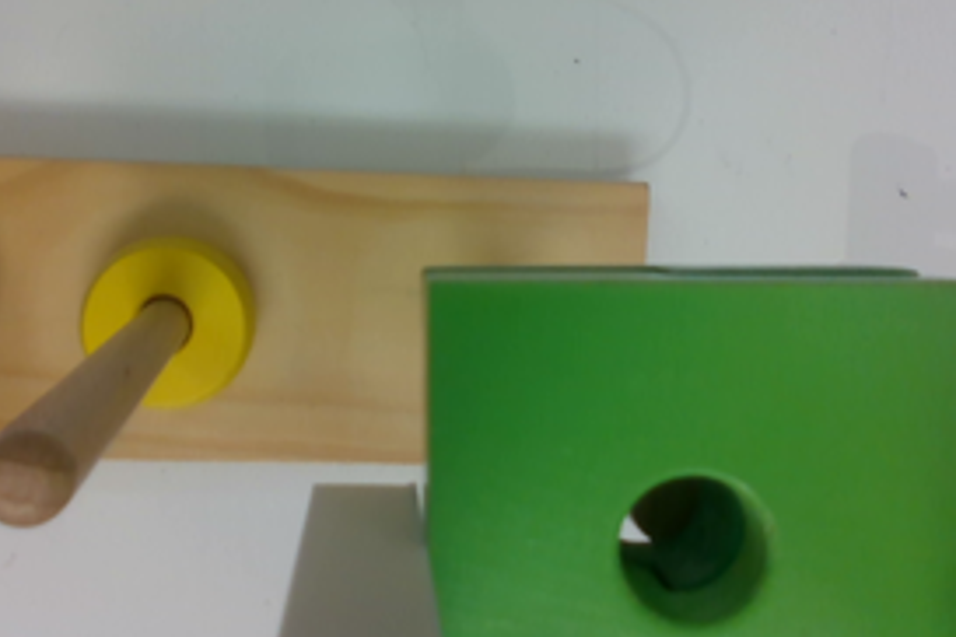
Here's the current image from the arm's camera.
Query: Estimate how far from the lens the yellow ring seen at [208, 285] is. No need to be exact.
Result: approximately 29 centimetres
